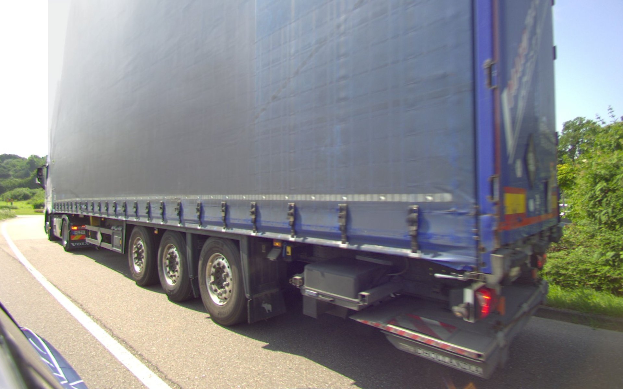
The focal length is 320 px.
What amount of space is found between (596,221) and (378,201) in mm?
1122

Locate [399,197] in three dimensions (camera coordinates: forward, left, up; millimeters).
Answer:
(2130, -614, -28)

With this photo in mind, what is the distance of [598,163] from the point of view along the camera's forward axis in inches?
57.3

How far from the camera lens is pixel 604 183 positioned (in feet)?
4.71

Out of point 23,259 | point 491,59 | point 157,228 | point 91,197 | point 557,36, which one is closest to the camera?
point 557,36

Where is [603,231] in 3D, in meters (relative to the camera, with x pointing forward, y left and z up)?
(1.44, -1.32, -0.16)

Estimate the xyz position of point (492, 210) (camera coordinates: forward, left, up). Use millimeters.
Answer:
(1752, -1006, -91)

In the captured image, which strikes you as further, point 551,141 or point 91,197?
point 91,197

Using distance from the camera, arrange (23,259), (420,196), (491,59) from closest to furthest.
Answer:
(491,59) → (420,196) → (23,259)

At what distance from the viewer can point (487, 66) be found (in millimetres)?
1767

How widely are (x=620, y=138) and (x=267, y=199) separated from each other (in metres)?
2.40

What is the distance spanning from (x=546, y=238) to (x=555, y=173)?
1.02ft

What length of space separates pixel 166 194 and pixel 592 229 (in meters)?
4.55

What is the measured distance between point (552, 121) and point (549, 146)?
117 millimetres

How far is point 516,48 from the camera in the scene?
1.67m

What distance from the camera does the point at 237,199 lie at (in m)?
3.38

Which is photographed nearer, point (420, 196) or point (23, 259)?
point (420, 196)

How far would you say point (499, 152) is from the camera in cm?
173

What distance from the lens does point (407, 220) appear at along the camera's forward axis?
2.07 metres

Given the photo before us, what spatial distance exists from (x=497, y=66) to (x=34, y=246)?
13598mm

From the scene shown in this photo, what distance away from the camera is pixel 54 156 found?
1143 centimetres

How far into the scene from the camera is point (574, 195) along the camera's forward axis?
4.94 ft

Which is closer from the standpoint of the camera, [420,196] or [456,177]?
[456,177]
